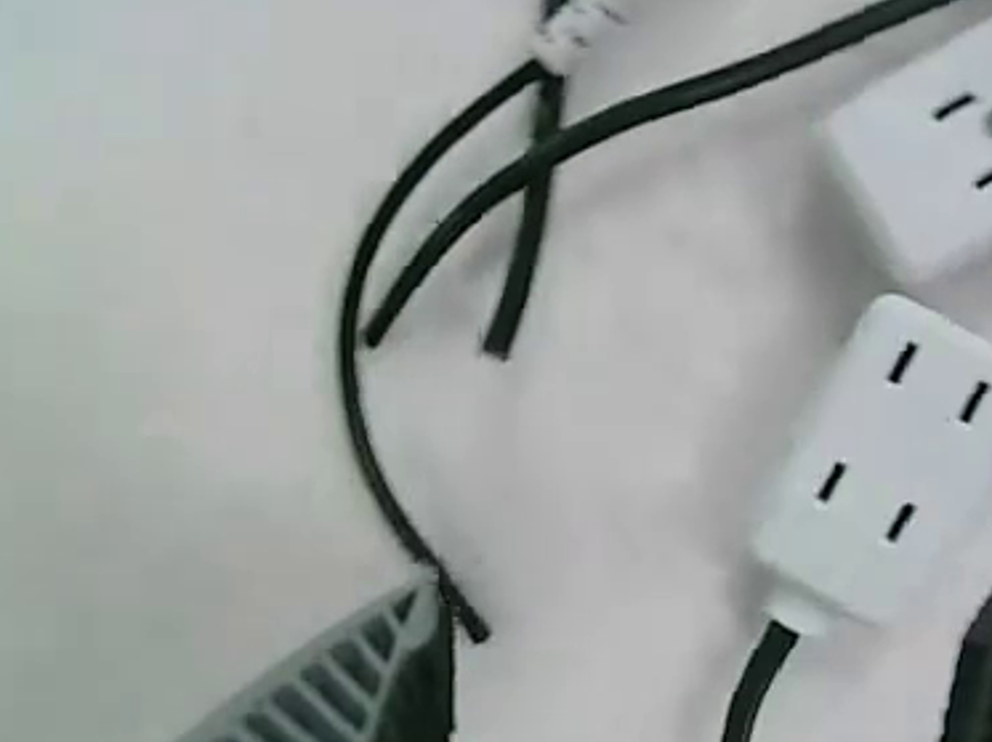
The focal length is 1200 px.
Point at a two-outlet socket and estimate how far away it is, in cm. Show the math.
Position in the image: (897, 458)
Edges: (822, 601), (965, 330)
Apparent span = √((965 - 822)² + (601 - 330)²) = 306 px
Physical span ≈ 4.9 cm
Distance = focal length × physical span / apparent span = 1200 × 4.9 / 306 = 19.2 cm
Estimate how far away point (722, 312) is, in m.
0.21
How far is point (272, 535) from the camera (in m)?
0.23
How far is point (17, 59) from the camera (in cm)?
24.7
